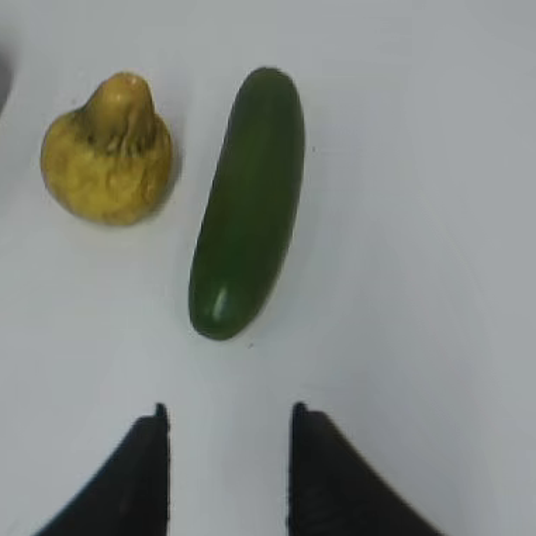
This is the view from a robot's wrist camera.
Q: i wonder if the cucumber seen at column 252, row 204 is wider than 10 centimeters
A: no
Q: I want to know how far the cucumber seen at column 252, row 204 is from the camera.
A: ~36.3 centimeters
